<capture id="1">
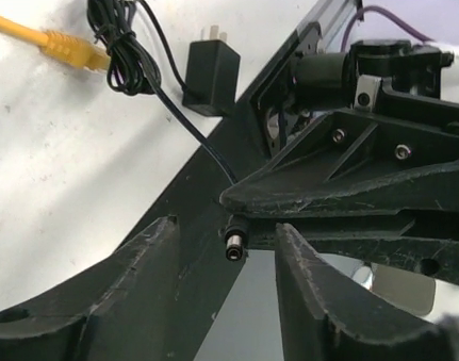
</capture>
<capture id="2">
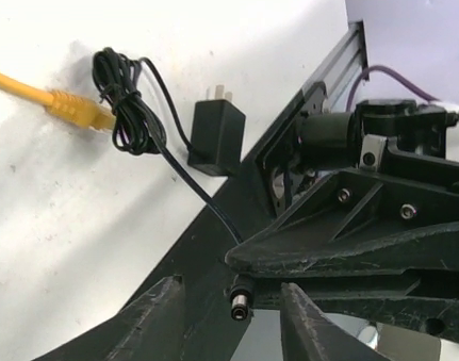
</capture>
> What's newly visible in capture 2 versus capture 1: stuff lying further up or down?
up
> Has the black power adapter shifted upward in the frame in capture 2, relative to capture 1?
no
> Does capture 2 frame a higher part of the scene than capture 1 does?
yes
